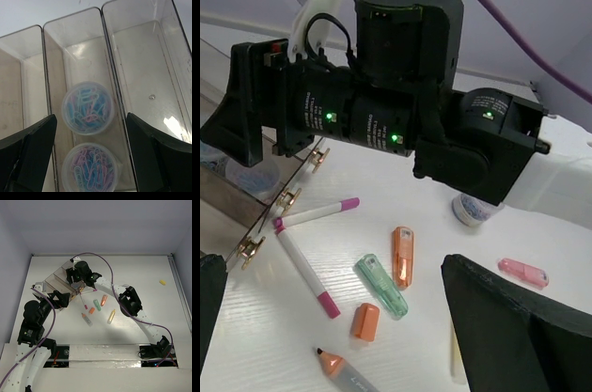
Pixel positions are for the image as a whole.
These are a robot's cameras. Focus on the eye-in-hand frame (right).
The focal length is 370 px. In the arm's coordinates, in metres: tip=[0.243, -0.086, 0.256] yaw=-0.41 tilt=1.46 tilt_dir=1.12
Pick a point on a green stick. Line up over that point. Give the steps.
Green stick: pixel (380, 285)
Going straight down, the gripper lands at: (241, 370)
Gap right in the picture ≈ 0.148 m
Gap up in the picture ≈ 0.106 m
Picture right, in the arm's axes = (cos(yaw), sin(yaw)) = (cos(-0.41), sin(-0.41)) = (0.917, -0.399)
Picture up, in the arm's axes = (-sin(yaw), cos(yaw)) = (0.399, 0.917)
Move = gap right × picture right + gap up × picture up = 0.148 × (0.917, -0.399) + 0.106 × (0.399, 0.917) = (0.178, 0.038) m
New position = tip + move = (0.243, -0.086) + (0.178, 0.038) = (0.421, -0.048) m
Distance to move = √(0.178² + 0.038²) = 0.182 m
Lined up to begin with (within 0.02 m)? 0.182 ≥ 0.02, so no
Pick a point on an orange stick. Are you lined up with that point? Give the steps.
Orange stick: pixel (402, 257)
Going straight down, the gripper lands at: (241, 370)
Gap right in the picture ≈ 0.181 m
Gap up in the picture ≈ 0.148 m
Picture right, in the arm's axes = (cos(yaw), sin(yaw)) = (cos(-0.41), sin(-0.41)) = (0.917, -0.399)
Picture up, in the arm's axes = (-sin(yaw), cos(yaw)) = (0.399, 0.917)
Move = gap right × picture right + gap up × picture up = 0.181 × (0.917, -0.399) + 0.148 × (0.399, 0.917) = (0.225, 0.063) m
New position = tip + move = (0.243, -0.086) + (0.225, 0.063) = (0.468, -0.023) m
Distance to move = √(0.225² + 0.063²) = 0.234 m
Lined up (within 0.02 m)? 0.234 ≥ 0.02, so no
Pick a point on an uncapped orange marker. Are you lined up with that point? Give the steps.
Uncapped orange marker: pixel (354, 385)
Going straight down, the gripper lands at: (241, 370)
Gap right in the picture ≈ 0.114 m
Gap up in the picture ≈ -0.008 m
Picture right, in the arm's axes = (cos(yaw), sin(yaw)) = (cos(-0.41), sin(-0.41)) = (0.917, -0.399)
Picture up, in the arm's axes = (-sin(yaw), cos(yaw)) = (0.399, 0.917)
Move = gap right × picture right + gap up × picture up = 0.114 × (0.917, -0.399) + (-0.008) × (0.399, 0.917) = (0.101, -0.053) m
New position = tip + move = (0.243, -0.086) + (0.101, -0.053) = (0.344, -0.139) m
Distance to move = √(0.101² + (-0.053)²) = 0.114 m
Lined up (within 0.02 m)? 0.114 ≥ 0.02, so no
